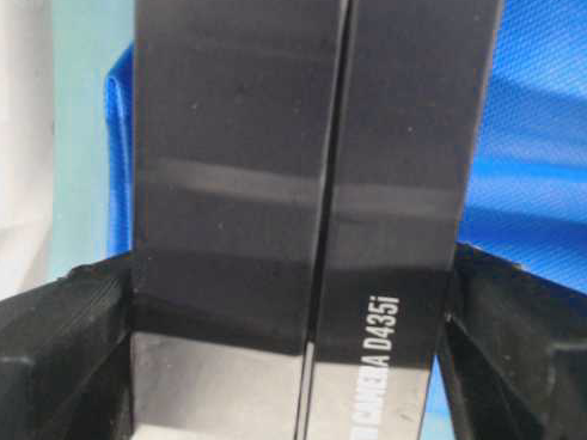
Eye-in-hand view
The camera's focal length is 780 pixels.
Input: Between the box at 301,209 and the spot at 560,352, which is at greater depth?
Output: The box at 301,209.
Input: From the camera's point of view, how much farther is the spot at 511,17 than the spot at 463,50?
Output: 7.9 centimetres.
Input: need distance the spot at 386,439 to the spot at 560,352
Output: 5.0 centimetres.
